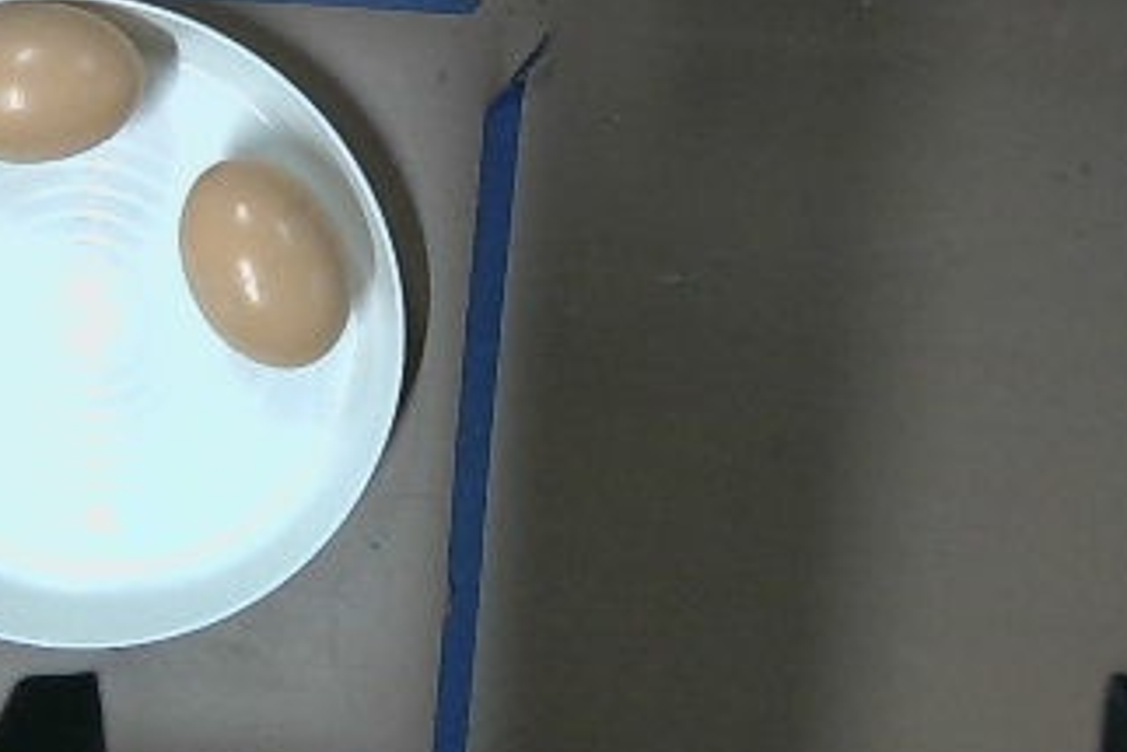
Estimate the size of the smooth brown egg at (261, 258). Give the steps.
True span ~ 5.5 cm
Edge pixels: (230, 163), (297, 366)
Span in pixels = sqrt((297 - 230)**2 + (366 - 163)**2) = 214 px
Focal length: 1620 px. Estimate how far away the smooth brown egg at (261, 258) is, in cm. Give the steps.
Depth = focal length * true span / span in pixels = 1620 * 5.5 / 214 = 41.6 cm
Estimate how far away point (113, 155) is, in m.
0.438
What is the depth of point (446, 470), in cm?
45.7
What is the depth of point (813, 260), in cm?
44.2
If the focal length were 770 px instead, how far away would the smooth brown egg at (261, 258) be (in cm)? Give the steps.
Depth = focal length * true span / span in pixels = 770 * 5.5 / 214 = 19.8 cm
